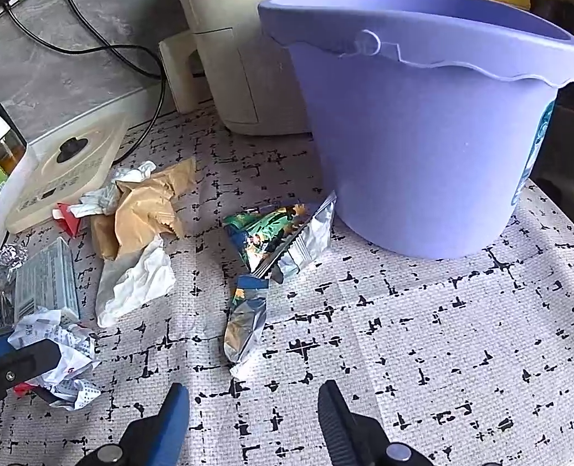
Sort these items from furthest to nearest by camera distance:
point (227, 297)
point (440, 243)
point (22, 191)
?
point (22, 191)
point (227, 297)
point (440, 243)

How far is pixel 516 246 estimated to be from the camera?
223 millimetres

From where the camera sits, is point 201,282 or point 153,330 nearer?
point 153,330

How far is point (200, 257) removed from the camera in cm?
26.3

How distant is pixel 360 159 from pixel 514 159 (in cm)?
8.8

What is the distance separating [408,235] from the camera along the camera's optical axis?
208mm

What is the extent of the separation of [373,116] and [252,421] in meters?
0.171

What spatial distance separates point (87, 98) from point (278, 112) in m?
0.364

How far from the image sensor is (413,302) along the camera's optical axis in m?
0.206

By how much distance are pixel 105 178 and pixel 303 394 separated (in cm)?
33.9

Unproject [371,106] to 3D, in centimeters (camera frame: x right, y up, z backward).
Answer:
(4.0, 6.0, -14.9)

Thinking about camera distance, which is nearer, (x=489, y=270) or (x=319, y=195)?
(x=489, y=270)

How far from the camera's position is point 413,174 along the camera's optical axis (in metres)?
0.170

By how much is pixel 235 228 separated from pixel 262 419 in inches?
4.60

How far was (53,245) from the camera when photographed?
28.3 centimetres

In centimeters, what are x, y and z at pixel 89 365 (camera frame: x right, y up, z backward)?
(-13.4, -8.5, -19.0)

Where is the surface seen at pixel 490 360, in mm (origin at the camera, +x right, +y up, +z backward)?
(126, -69, -169)

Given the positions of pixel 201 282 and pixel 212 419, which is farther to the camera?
pixel 201 282

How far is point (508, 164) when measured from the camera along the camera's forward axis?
154 mm

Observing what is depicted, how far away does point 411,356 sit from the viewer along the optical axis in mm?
181

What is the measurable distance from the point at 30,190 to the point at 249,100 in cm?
33.4

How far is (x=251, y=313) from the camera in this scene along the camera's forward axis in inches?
8.54

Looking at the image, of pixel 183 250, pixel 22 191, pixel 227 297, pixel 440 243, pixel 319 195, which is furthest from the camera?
pixel 22 191
